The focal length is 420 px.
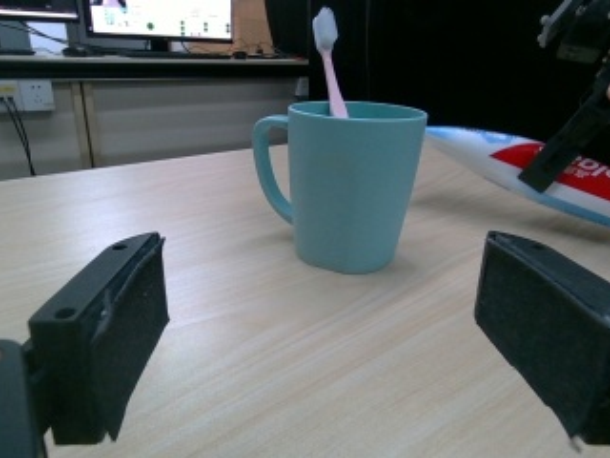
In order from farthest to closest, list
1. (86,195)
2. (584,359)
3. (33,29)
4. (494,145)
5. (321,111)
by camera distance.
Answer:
(33,29)
(86,195)
(494,145)
(321,111)
(584,359)

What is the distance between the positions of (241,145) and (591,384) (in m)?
1.728

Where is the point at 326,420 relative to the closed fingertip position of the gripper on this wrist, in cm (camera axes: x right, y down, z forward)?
(0.6, 6.9, 5.1)

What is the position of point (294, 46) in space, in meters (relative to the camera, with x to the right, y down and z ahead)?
(-0.053, -0.884, 2.005)

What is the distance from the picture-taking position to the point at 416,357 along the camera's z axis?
0.665ft

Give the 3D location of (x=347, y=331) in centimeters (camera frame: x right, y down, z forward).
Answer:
(2.2, 5.4, 21.9)

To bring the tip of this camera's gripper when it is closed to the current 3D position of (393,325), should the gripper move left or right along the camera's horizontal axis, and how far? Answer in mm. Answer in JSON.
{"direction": "right", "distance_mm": 44}

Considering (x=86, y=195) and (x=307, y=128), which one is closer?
(x=307, y=128)

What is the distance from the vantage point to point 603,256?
0.322 meters

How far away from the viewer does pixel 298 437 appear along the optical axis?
15.6cm

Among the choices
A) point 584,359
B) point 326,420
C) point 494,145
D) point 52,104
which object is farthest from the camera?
point 52,104

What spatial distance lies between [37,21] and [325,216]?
164.9 cm

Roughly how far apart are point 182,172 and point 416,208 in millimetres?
263

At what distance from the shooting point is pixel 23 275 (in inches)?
9.74

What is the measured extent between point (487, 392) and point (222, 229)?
0.217m

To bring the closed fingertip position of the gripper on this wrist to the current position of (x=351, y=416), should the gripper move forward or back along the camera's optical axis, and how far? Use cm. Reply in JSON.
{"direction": "forward", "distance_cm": 5.4}

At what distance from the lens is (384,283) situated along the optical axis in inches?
10.45

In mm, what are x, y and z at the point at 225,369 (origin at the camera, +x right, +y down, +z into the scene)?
(-36, 64, 187)

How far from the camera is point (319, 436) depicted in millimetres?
158

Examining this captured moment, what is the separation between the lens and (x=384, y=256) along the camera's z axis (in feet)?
0.908

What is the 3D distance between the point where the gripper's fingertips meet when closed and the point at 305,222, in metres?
0.155

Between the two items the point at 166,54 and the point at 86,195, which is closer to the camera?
the point at 86,195

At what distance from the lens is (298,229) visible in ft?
0.912

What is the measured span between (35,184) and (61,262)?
0.637 feet

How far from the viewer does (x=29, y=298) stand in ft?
0.744

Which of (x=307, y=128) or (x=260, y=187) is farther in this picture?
(x=260, y=187)

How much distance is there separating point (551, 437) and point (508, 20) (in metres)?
1.184
